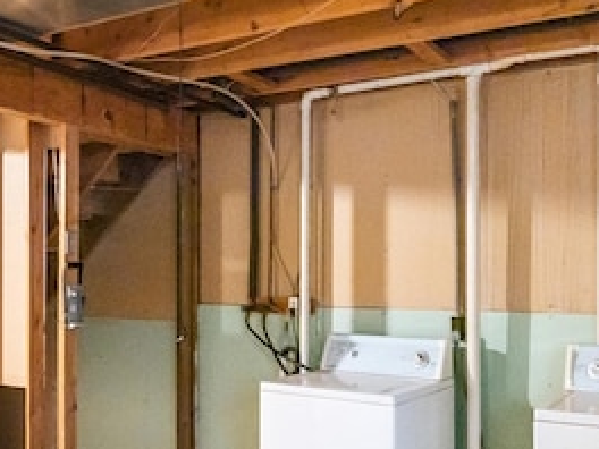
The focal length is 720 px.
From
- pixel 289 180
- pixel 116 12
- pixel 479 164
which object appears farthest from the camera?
pixel 289 180

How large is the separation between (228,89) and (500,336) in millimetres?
1725

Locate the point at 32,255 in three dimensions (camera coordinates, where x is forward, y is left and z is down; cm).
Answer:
(321, 118, 14)

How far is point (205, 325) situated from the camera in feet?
12.7

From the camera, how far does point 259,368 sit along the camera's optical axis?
12.0 ft

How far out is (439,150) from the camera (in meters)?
3.26

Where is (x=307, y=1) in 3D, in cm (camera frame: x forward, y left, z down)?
(259, -3, -77)

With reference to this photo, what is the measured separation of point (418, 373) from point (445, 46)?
1.37 metres

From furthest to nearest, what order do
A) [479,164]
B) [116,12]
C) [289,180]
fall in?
[289,180] > [479,164] > [116,12]

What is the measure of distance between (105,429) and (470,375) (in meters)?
2.26

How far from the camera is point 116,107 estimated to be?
3427 millimetres

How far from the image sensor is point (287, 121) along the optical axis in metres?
3.72

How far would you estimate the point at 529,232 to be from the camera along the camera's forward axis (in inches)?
119

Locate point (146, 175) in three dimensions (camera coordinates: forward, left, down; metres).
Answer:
(4.06, 0.85, -0.26)

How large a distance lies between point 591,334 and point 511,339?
1.05 ft

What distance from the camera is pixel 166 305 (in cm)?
396

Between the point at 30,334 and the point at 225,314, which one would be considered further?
the point at 225,314

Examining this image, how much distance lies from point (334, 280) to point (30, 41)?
65.7 inches

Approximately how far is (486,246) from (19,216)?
2117mm

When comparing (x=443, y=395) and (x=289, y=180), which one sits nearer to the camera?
(x=443, y=395)

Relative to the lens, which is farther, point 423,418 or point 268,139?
point 268,139

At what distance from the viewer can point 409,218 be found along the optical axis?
3.30 m

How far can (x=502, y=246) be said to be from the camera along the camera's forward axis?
307 cm
